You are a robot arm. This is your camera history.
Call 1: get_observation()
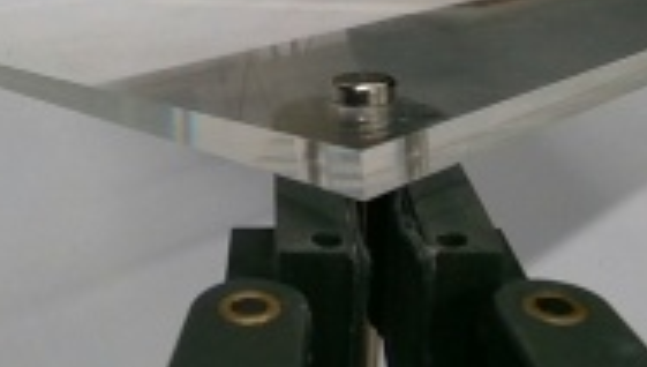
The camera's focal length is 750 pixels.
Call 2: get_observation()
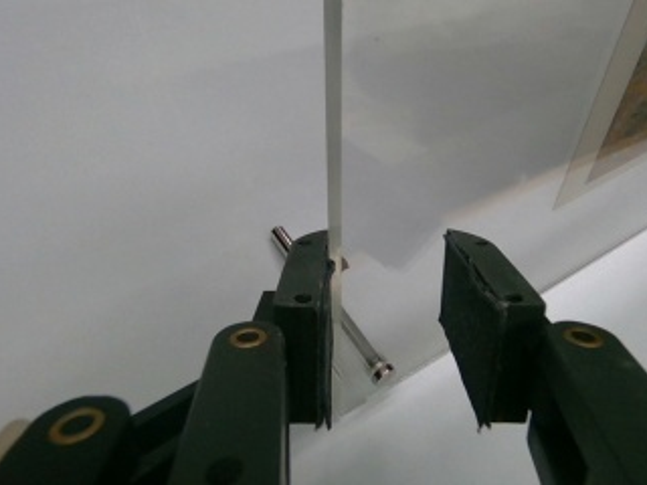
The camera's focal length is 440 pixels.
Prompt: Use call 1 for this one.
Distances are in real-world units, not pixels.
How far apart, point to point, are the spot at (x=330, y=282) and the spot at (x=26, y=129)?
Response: 18.7 cm

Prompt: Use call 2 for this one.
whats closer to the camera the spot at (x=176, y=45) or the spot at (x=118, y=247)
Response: the spot at (x=118, y=247)

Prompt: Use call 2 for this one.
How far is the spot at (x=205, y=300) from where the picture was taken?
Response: 15.2 cm

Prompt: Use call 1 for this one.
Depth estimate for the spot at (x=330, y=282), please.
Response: 8.1 cm

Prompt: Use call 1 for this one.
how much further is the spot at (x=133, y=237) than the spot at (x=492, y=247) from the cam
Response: 13.9 cm

